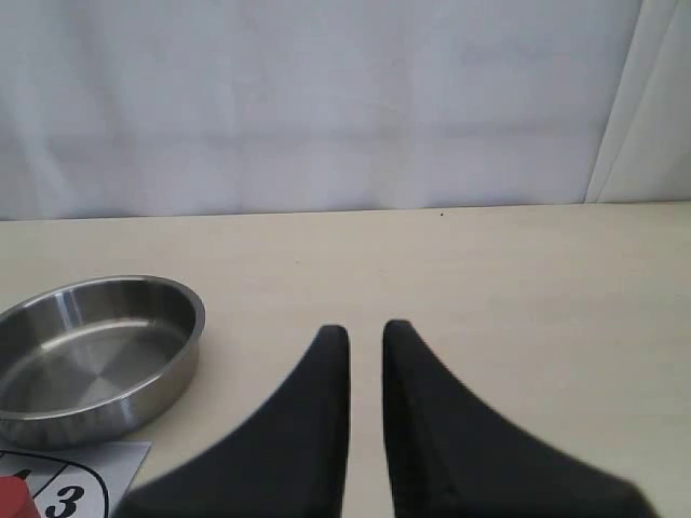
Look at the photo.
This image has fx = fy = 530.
lens-to-spot at pixel (x=81, y=121) distance ... 65.9 centimeters
true distance the spot at pixel (x=613, y=212) to the spot at pixel (x=274, y=69) ... 47.6 centimeters
sensor-to-spot at pixel (x=613, y=212) distance ... 71.2 centimeters
